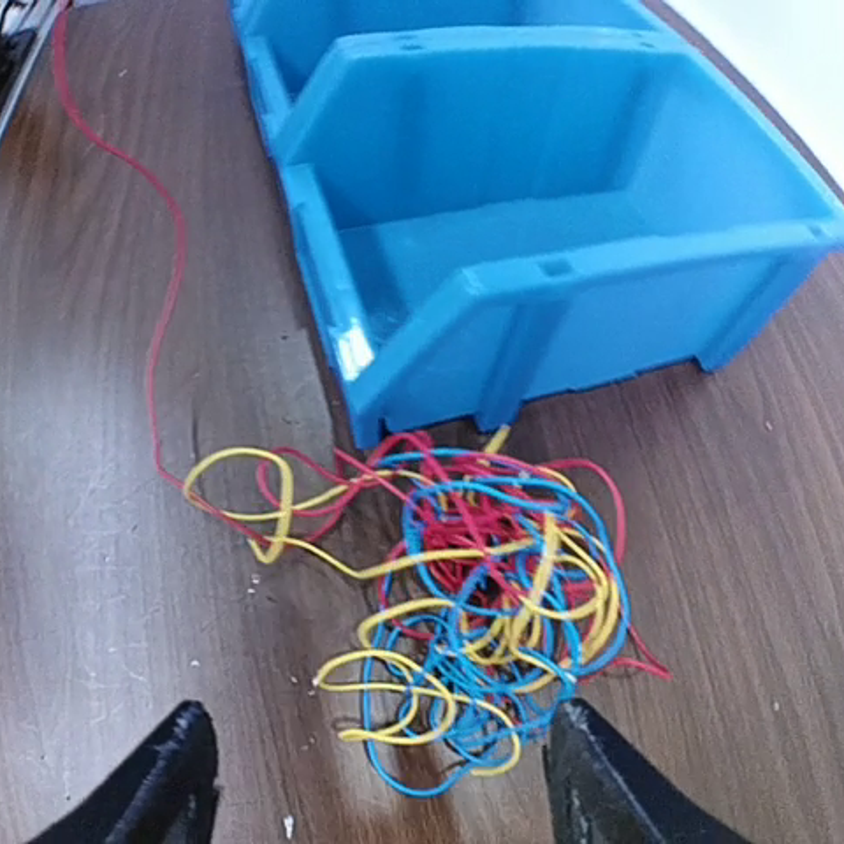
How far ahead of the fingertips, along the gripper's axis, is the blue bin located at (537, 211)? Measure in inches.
About 11.7 inches
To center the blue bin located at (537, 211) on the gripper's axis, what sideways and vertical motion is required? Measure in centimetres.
Right: 9.7 centimetres, then up: 6.6 centimetres
